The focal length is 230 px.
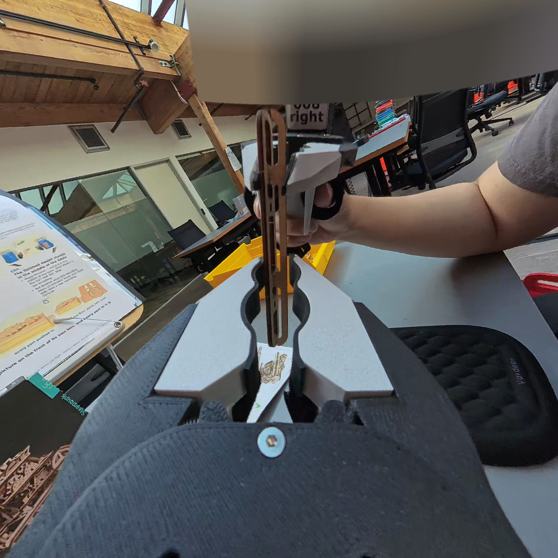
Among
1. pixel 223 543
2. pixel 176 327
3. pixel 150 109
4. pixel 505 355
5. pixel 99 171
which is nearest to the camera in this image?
pixel 223 543

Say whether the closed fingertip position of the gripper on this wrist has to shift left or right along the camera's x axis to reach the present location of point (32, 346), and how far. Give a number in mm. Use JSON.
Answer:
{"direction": "left", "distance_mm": 393}

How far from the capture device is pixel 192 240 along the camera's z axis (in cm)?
308.3

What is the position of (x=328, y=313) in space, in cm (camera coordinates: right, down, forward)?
(1.9, 1.3, 9.0)

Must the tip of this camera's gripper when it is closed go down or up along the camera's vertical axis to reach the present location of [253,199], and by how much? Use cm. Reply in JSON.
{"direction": "up", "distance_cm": 6.0}

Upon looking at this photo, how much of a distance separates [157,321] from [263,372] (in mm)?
3785

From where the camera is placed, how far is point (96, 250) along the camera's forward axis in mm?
3874

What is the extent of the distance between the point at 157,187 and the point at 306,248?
550.4cm

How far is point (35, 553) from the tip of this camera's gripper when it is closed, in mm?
135

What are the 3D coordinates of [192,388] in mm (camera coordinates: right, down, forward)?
(-24, 30, 65)

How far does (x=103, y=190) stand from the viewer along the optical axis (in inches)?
159.77

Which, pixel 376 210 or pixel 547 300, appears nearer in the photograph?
pixel 376 210

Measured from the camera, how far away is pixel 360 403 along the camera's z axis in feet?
0.201

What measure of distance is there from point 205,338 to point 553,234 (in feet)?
6.585

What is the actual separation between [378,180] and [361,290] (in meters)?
2.422

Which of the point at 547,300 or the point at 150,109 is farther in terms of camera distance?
the point at 150,109

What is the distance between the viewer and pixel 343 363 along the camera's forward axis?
71 mm

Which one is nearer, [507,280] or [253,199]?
[253,199]

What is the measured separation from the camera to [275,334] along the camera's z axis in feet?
0.482

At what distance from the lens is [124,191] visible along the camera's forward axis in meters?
4.327

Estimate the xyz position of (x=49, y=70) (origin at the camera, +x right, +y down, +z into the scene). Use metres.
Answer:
(-2.939, -2.675, 2.999)

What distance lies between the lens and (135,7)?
364.1 centimetres

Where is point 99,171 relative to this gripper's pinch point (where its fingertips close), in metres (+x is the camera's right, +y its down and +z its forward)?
(-3.008, -1.781, 3.772)

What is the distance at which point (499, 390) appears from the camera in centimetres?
18.2

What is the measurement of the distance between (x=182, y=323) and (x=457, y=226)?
342 mm

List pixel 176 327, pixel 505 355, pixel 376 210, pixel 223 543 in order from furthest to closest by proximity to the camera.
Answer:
pixel 376 210, pixel 505 355, pixel 176 327, pixel 223 543

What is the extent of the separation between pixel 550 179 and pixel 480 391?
213 millimetres
